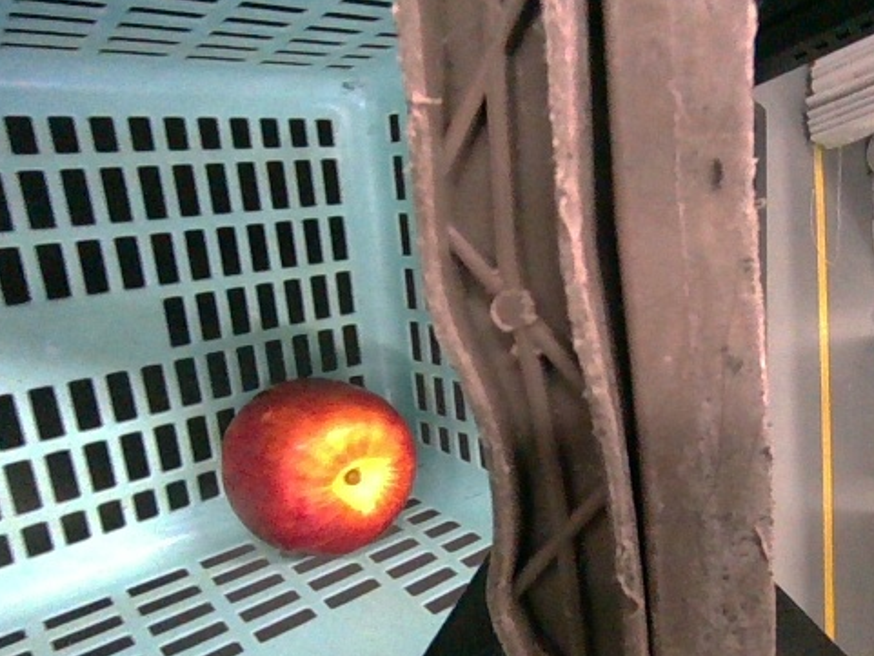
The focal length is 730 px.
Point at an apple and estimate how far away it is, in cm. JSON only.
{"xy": [318, 462], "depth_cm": 28.5}
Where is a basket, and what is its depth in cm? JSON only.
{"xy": [189, 222], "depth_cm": 29.4}
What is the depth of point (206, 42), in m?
0.261
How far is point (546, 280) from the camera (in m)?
0.071
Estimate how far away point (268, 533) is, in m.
0.288
